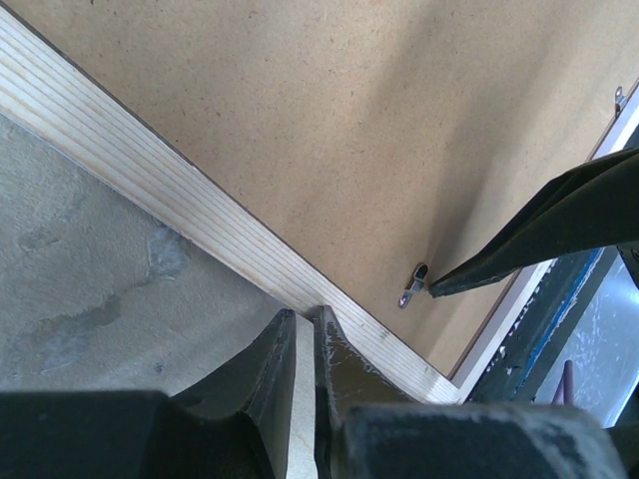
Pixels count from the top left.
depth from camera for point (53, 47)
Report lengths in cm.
The depth at point (53, 47) is 9.2 centimeters.
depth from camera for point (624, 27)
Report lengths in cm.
The depth at point (624, 27) is 24.3 centimeters.
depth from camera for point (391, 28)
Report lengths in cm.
The depth at point (391, 28) is 14.4 centimeters.
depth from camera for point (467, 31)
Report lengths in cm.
The depth at point (467, 31) is 16.6 centimeters.
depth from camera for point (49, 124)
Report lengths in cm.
The depth at point (49, 124) is 9.5 centimeters.
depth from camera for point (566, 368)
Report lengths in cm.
The depth at point (566, 368) is 40.1 centimeters.
